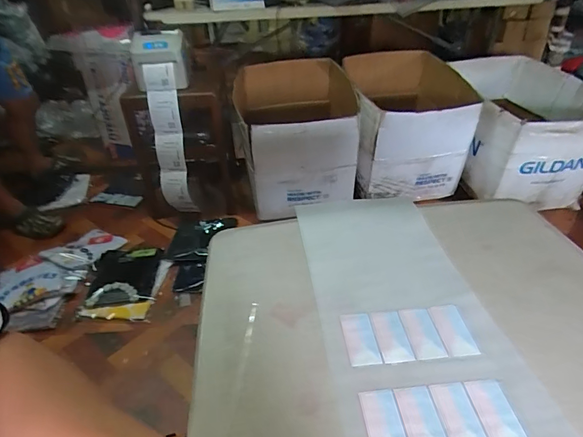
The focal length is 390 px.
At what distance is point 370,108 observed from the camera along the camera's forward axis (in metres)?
1.350

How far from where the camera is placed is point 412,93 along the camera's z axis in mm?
1931

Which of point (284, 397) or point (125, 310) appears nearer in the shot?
point (284, 397)

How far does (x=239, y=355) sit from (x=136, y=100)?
1123 millimetres

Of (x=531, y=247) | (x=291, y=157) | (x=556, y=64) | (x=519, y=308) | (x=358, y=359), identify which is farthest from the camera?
(x=556, y=64)

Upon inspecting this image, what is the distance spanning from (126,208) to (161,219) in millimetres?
177

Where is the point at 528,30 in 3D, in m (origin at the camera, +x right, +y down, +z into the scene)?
(1.286, -1.023, 2.117)

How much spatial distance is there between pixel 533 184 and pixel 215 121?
124.3 cm

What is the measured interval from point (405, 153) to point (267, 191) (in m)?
0.541

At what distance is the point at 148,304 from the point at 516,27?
2.244 metres

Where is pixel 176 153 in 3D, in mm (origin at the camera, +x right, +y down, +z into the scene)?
(-410, -233, 1395)

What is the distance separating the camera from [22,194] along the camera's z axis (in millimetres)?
1709

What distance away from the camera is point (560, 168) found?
1466 millimetres

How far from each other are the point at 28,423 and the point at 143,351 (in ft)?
3.041

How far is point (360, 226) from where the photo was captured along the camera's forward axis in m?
0.517

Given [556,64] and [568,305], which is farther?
[556,64]

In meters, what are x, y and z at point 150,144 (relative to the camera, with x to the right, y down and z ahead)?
(-0.517, -0.272, 1.430)

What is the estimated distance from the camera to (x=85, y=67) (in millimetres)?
1642

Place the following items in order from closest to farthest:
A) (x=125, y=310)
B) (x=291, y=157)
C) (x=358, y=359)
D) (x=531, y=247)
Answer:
1. (x=358, y=359)
2. (x=531, y=247)
3. (x=125, y=310)
4. (x=291, y=157)

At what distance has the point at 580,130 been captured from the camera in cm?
135.6

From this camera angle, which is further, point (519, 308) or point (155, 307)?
point (155, 307)

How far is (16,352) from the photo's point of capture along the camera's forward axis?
0.284 metres

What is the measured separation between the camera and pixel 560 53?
66.97 inches
